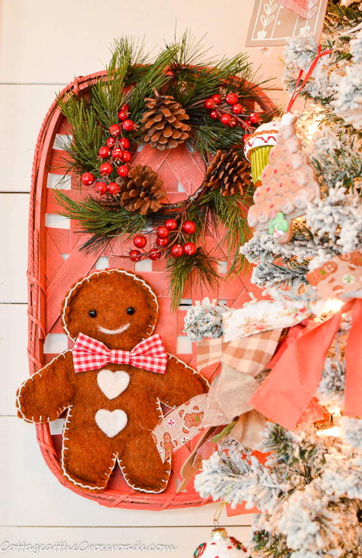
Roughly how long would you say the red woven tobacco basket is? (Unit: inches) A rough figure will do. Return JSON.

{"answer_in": 21}

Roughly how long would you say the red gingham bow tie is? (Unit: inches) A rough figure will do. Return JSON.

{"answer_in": 5}

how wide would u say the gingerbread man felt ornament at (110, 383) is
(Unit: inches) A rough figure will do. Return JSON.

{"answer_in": 9}

